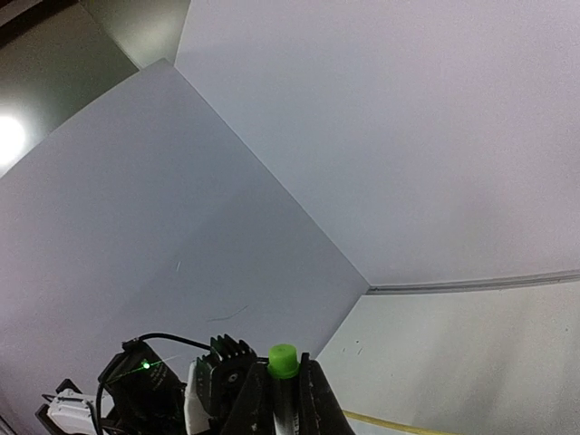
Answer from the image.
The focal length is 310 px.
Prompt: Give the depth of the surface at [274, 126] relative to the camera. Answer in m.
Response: 0.762m or so.

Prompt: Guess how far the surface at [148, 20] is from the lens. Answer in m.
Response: Looks like 0.854m.

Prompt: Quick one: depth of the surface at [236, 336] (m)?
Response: It's about 0.769m away.

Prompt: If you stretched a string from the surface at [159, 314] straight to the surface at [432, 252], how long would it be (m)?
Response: Somewhere around 0.673m.

